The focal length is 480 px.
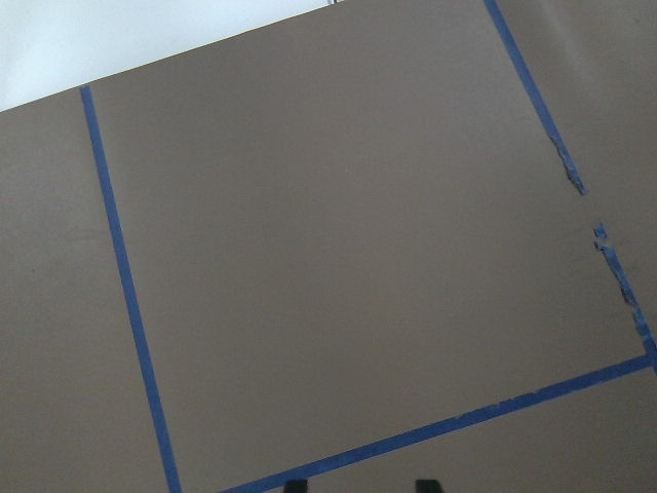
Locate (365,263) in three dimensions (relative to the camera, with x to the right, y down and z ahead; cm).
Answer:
(3.2, 1.2, 41.2)

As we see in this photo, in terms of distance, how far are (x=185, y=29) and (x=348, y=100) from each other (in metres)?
0.20

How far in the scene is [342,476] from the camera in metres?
0.38

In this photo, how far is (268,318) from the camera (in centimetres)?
40.8

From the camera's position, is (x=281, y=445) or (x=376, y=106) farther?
(x=376, y=106)

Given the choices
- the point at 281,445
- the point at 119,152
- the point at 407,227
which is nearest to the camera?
the point at 281,445

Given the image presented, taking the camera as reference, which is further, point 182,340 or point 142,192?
point 142,192

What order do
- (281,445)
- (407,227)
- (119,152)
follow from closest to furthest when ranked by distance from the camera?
(281,445) → (407,227) → (119,152)

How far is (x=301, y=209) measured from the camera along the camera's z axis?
426 millimetres

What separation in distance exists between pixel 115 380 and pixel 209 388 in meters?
0.08

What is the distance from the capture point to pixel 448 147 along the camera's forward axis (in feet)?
1.41

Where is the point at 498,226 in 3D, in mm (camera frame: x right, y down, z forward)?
(145, -20, 410)

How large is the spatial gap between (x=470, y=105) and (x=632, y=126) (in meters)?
0.14

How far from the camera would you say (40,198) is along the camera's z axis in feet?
1.47

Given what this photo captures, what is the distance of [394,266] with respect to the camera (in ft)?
1.34

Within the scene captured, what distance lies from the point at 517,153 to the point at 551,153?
0.03 meters

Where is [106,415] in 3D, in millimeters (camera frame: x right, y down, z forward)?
(-187, 140, 401)

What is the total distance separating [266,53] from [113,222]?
21.5cm

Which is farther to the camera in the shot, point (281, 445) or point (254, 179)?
point (254, 179)

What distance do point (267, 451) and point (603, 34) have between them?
0.47 metres

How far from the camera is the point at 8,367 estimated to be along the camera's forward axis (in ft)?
1.36

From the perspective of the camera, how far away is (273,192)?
43.2 centimetres

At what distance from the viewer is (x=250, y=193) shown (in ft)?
1.42
